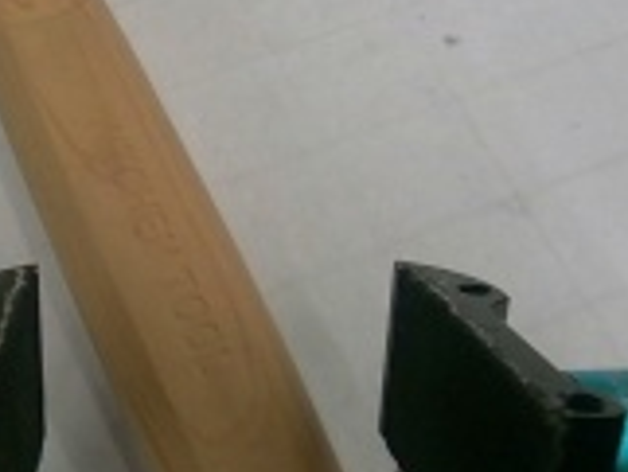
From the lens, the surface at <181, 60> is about fourteen centimetres away.
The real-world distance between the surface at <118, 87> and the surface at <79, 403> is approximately five centimetres.
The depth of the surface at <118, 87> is twelve centimetres.
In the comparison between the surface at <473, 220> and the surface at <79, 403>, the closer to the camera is the surface at <79, 403>.
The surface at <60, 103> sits twelve centimetres from the camera.
